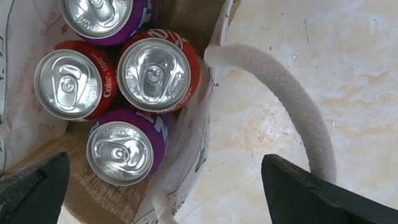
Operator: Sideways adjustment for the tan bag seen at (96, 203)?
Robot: 5.7 cm left, more or less.
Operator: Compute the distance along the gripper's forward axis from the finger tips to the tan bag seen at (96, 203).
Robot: Around 2.9 cm forward.
